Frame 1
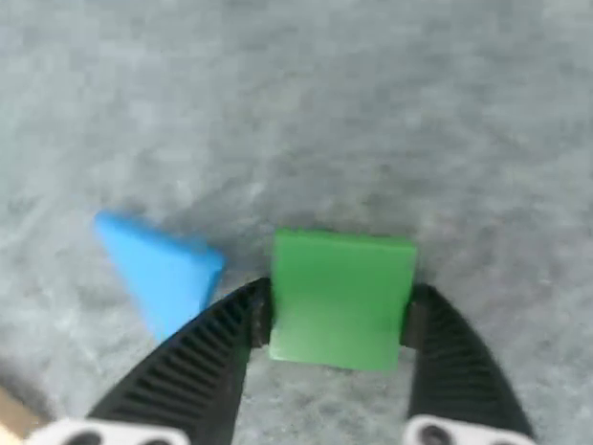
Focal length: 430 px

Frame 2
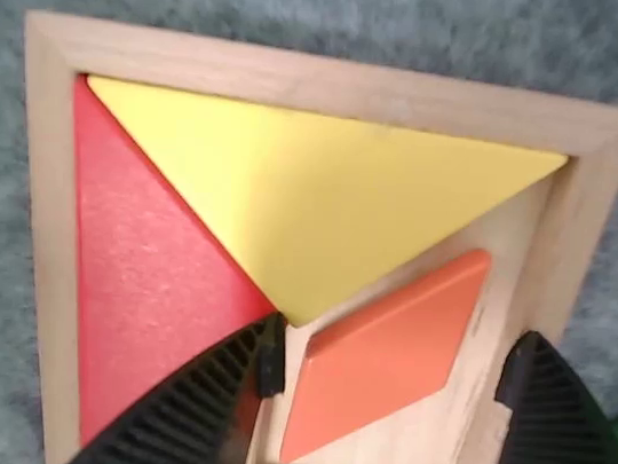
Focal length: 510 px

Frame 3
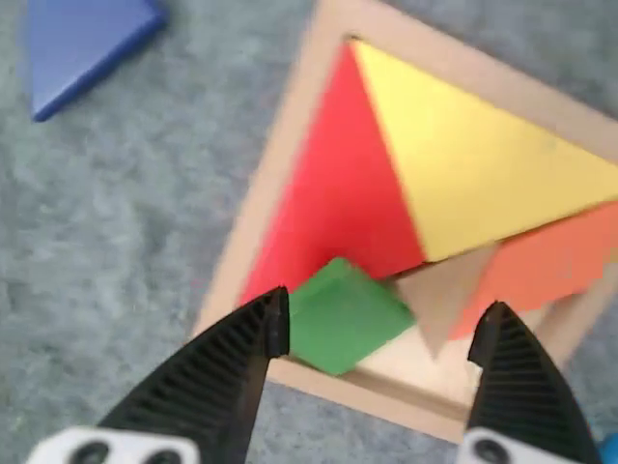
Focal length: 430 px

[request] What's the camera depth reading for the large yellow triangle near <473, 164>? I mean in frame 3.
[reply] It's roughly 12.7 cm from the lens.
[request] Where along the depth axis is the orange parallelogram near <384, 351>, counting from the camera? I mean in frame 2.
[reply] Roughly 12.2 cm from the viewpoint.
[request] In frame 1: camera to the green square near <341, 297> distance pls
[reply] It's roughly 11.2 cm from the lens.
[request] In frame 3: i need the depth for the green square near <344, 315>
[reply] About 13.4 cm.
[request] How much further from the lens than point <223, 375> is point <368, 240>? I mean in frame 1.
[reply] 2.1 cm, approximately.
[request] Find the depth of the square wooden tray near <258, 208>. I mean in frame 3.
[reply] 13.1 cm.
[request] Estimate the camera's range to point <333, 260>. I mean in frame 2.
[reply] Its depth is about 11.3 cm.
